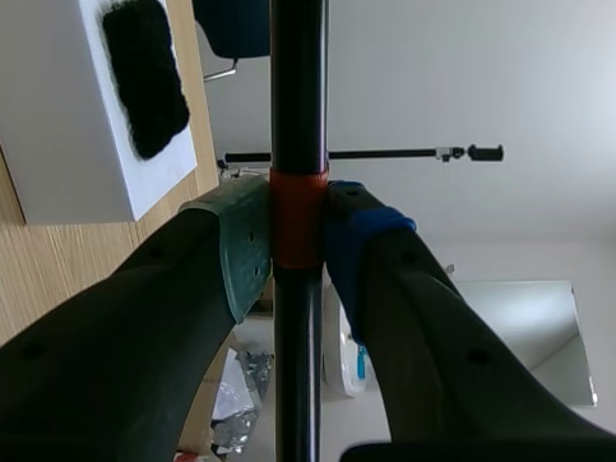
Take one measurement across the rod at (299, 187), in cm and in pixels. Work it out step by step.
True size ≈ 1.3 cm
Edge pixels: (269, 187), (325, 187)
Size in pixels = 325 - 269 = 56 px
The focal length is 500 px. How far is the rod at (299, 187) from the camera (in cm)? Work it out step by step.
Depth = focal length * true size / size in pixels = 500 * 1.3 / 56 = 11.6 cm
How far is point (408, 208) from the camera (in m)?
2.423
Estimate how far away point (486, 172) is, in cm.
212.8
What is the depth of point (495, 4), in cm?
142.4
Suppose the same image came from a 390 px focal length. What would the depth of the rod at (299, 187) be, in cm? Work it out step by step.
Depth = focal length * true size / size in pixels = 390 * 1.3 / 56 = 9.1 cm
